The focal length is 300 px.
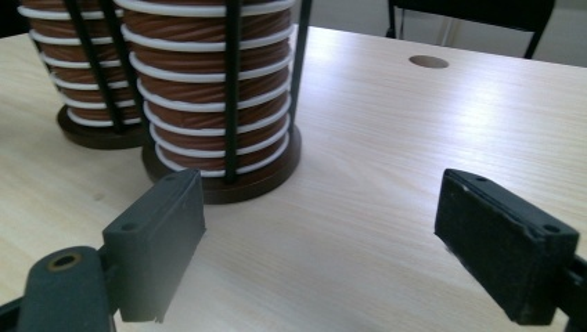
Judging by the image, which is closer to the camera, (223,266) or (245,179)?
(223,266)

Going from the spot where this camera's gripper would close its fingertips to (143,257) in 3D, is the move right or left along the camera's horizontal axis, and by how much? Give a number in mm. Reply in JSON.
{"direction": "left", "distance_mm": 42}

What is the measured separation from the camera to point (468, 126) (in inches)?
10.25

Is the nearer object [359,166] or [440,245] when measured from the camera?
[440,245]

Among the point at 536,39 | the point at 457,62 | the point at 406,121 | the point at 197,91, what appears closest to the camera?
the point at 197,91

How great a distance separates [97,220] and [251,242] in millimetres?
88

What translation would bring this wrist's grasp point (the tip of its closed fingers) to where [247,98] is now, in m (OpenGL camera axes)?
(-0.032, 0.040, -0.040)

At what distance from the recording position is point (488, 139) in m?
0.245

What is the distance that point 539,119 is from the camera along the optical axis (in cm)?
27.5

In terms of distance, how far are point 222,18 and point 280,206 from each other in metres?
0.103

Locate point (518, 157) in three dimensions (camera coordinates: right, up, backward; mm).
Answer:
(171, 7, -226)

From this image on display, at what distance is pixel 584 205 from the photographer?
186 mm

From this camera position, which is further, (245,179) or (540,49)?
(540,49)

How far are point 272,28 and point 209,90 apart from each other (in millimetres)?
42

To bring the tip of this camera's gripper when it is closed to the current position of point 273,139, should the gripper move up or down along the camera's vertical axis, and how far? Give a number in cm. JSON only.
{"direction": "up", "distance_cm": 2.2}

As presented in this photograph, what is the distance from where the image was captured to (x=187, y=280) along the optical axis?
0.458 feet

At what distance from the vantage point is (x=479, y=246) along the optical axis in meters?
0.077

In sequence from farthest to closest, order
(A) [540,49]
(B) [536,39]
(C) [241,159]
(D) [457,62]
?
(A) [540,49]
(B) [536,39]
(D) [457,62]
(C) [241,159]

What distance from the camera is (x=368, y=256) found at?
0.153 metres

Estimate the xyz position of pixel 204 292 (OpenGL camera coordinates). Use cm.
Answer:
(-4.0, -5.7, -13.5)

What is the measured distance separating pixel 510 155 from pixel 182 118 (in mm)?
234

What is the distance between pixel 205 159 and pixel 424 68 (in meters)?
0.313

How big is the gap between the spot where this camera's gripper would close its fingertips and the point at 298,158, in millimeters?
94

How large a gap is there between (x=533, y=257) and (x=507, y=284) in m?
0.011

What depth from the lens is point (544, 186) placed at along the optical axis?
0.200m

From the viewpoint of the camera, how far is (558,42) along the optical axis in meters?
1.212

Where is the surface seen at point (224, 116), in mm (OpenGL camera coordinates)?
(-33, 24, -148)
